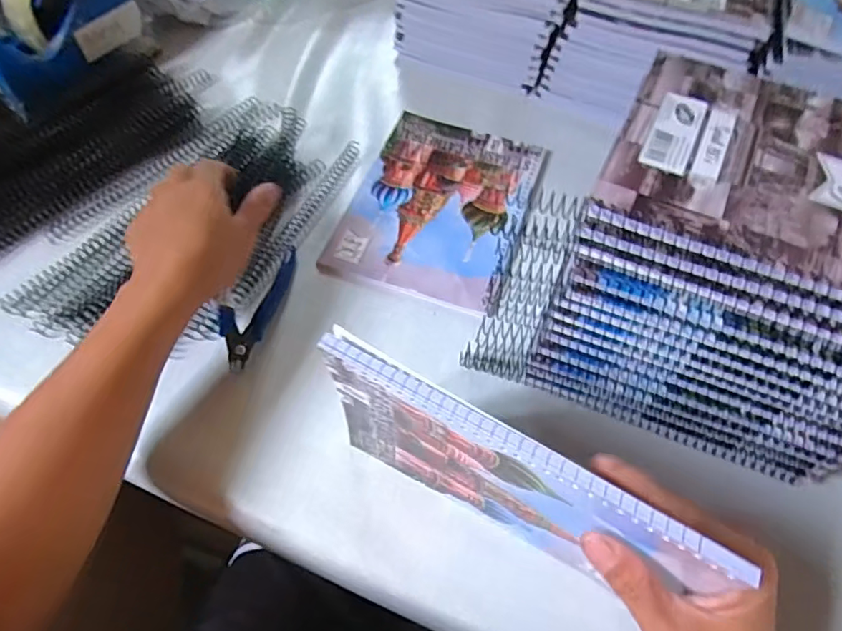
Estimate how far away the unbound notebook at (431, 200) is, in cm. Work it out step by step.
Edges: (463, 127), (402, 290)
Physical size ≈ 15.2 cm
Size in pixels = √((463 − 402)² + (290 − 127)²) = 174 px
Focal length ≈ 550 px
Distance = focal length × physical size ÷ size in pixels = 550 × 15.2 ÷ 174 = 48.0 cm
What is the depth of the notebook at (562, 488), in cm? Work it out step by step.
Edges: (319, 339), (757, 587)
Physical size ≈ 26.4 cm
Size in pixels = √((757 − 319)² + (587 − 339)²) = 503 px
Distance = focal length × physical size ÷ size in pixels = 550 × 26.4 ÷ 503 = 28.9 cm
